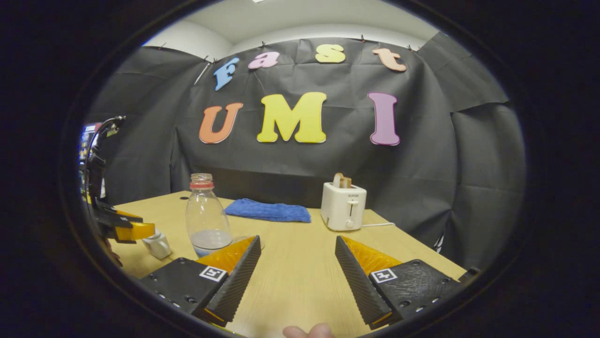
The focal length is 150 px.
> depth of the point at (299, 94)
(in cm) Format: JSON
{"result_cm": 69.9}
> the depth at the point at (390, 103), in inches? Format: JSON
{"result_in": 22.9}
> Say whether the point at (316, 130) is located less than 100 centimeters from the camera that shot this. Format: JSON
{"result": true}
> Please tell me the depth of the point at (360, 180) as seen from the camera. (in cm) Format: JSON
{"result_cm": 67.8}
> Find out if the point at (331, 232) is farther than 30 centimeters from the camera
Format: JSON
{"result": true}
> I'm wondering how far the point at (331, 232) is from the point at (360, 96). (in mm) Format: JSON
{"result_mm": 731}
